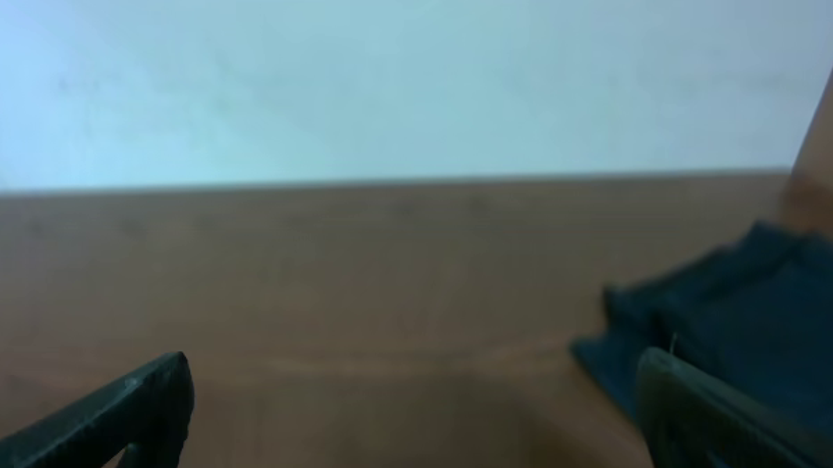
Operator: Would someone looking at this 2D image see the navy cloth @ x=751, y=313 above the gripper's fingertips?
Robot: yes
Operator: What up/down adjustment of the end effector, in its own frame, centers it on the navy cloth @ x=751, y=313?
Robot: down: 138 millimetres
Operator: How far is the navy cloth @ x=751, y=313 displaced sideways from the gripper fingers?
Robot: right: 266 millimetres
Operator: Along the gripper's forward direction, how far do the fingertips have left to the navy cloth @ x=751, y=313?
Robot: 218 millimetres
